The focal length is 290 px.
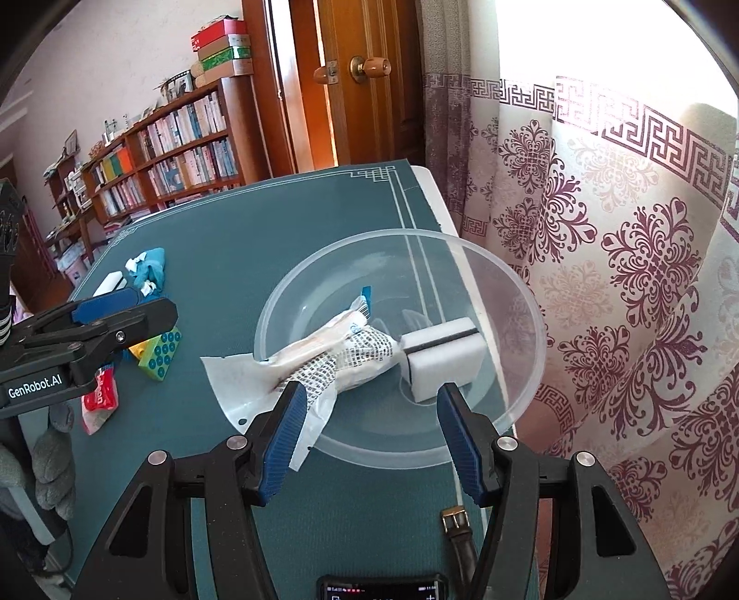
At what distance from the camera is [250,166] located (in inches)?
45.75

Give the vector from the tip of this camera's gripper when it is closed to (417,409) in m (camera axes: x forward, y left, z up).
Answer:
(0.062, -0.032, -0.032)

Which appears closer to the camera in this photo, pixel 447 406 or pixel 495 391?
pixel 447 406

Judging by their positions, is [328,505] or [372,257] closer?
[328,505]

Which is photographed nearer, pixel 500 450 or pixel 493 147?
pixel 500 450

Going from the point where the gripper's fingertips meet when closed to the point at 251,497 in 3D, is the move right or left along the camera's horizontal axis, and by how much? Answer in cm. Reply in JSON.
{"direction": "left", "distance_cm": 3.3}

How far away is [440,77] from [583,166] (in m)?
0.67

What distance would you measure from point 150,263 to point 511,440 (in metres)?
0.45

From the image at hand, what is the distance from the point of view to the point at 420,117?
0.81 m

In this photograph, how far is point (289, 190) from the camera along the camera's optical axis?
47.0cm

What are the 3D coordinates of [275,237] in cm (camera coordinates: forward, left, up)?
(36.5, 13.0, 10.2)

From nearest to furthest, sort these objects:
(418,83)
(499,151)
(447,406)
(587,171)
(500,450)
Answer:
(500,450) < (447,406) < (587,171) < (499,151) < (418,83)

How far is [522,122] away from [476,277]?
34.3 centimetres

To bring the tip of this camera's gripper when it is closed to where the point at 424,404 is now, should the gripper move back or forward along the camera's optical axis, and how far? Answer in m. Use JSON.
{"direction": "forward", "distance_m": 0.064}

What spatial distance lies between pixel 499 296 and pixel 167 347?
331 millimetres

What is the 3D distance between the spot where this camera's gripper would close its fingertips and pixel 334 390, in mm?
39

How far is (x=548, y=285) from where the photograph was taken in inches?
10.81

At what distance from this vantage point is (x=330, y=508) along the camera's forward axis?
0.15 meters

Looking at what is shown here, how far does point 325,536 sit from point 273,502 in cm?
4.2

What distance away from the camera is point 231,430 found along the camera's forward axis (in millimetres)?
189

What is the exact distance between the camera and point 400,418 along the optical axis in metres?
0.19

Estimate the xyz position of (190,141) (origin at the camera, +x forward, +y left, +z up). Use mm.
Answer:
(1053, 936, 892)

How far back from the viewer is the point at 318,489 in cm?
15.9

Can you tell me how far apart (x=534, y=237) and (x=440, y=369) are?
8.59 inches

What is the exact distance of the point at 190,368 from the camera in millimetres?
232

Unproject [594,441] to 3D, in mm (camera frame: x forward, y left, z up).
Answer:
(140, -160, -92)

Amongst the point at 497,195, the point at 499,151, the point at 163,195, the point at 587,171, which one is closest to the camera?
the point at 587,171
